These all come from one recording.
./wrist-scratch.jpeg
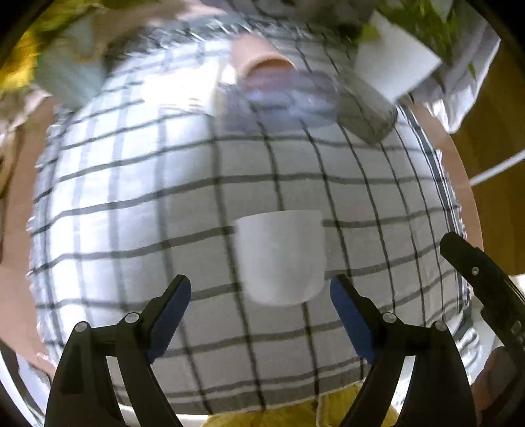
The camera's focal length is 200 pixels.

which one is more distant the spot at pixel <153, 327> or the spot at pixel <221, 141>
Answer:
The spot at pixel <221, 141> lies farther out.
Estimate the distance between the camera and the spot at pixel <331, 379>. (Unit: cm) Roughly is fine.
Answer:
Its depth is about 16 cm.
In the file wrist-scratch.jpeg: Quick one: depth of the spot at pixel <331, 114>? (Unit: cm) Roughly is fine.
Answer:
19 cm from the camera.
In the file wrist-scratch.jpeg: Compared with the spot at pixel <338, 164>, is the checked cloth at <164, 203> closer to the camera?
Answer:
Yes
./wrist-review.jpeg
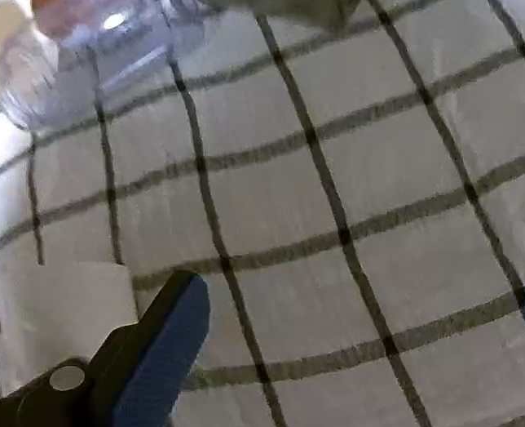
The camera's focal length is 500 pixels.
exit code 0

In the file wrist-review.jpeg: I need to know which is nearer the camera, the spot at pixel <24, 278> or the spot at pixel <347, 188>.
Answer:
The spot at pixel <347, 188>.
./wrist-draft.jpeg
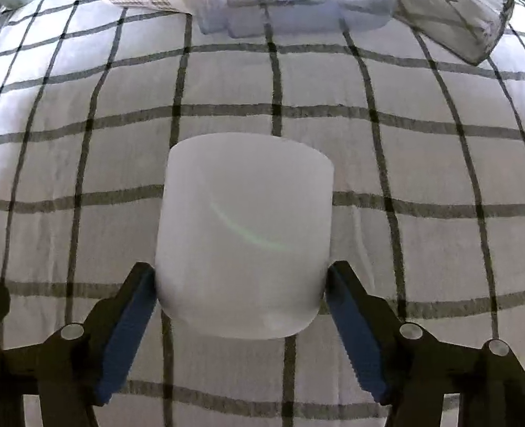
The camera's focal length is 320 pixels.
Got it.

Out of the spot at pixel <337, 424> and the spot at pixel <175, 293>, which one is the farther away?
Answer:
The spot at pixel <337, 424> is further.
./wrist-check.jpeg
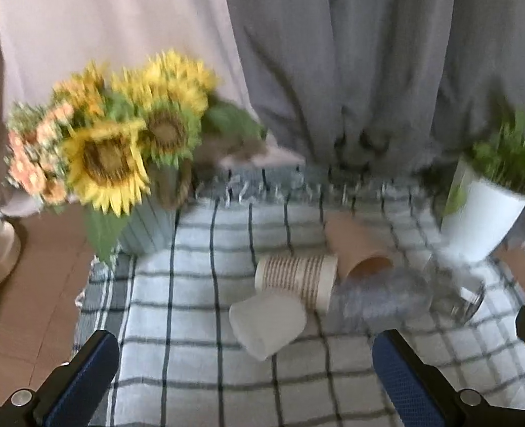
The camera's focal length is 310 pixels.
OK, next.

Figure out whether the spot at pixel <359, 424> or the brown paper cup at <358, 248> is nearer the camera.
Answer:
The spot at pixel <359, 424>, by the look of it.
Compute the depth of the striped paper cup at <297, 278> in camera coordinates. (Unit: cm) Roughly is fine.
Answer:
35 cm.
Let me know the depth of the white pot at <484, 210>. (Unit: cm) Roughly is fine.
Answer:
Looks like 39 cm.
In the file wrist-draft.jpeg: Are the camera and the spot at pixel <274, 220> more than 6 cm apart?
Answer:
Yes
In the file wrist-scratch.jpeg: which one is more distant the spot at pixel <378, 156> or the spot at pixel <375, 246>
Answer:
I'd go with the spot at pixel <378, 156>.
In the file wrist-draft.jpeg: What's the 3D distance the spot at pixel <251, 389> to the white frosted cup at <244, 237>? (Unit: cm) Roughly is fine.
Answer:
They're about 9 cm apart.
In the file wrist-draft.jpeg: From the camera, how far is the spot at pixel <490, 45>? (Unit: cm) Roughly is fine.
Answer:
Looks like 16 cm.
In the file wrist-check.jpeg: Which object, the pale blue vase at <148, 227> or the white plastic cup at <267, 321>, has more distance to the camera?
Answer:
Looks like the pale blue vase.
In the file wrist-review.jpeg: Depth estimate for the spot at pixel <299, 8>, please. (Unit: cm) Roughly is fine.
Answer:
25 cm from the camera.
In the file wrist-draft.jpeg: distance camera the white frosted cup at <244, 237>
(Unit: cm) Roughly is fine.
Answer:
It's 10 cm away.
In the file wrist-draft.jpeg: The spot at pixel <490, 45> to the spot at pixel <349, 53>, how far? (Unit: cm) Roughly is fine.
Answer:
Around 11 cm.
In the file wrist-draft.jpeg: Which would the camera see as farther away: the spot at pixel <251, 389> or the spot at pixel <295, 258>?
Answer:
The spot at pixel <251, 389> sits farther back.
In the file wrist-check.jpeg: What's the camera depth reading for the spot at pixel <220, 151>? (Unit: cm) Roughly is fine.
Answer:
Approximately 55 cm.
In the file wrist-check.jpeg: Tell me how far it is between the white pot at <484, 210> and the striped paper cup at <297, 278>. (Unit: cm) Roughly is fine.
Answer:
Straight line: 32 cm.
